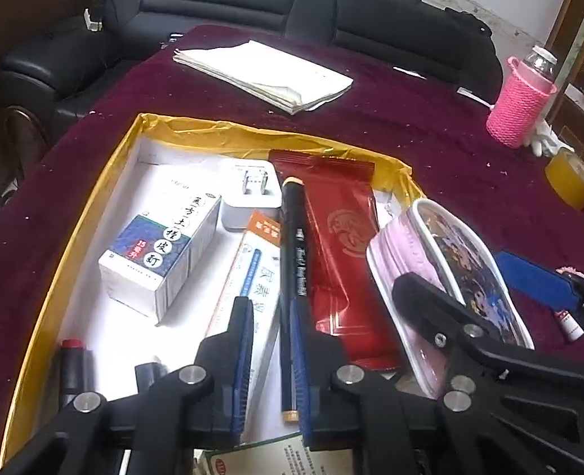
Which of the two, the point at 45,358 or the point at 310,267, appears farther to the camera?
the point at 310,267

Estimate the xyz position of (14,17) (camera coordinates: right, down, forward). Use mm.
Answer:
(-942, -736, 708)

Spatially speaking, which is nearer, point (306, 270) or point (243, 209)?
point (306, 270)

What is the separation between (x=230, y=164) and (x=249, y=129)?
3.6 cm

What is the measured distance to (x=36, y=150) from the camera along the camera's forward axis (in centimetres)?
94.8

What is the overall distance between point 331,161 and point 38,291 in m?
0.224

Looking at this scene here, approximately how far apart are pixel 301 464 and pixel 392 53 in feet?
4.983

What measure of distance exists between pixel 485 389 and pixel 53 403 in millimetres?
168

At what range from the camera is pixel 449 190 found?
1.143ft

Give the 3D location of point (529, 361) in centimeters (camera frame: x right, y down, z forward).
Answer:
(7.3, 3.9, 8.3)

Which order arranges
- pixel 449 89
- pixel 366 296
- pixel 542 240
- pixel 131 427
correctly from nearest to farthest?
pixel 131 427 → pixel 366 296 → pixel 542 240 → pixel 449 89

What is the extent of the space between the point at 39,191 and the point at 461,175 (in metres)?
0.432

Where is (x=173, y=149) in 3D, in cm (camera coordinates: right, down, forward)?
(-9.0, -6.6, 24.6)

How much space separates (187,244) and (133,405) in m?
0.113

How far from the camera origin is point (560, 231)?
14.80 inches

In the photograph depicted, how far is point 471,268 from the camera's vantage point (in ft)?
0.488

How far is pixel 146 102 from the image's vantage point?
1.012ft

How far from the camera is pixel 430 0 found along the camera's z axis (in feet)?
4.261

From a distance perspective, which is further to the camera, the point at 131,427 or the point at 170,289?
the point at 170,289

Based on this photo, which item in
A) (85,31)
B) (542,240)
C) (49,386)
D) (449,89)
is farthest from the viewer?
(85,31)

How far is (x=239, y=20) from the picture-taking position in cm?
116.5

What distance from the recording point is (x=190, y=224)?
180mm

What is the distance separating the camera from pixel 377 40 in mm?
1249
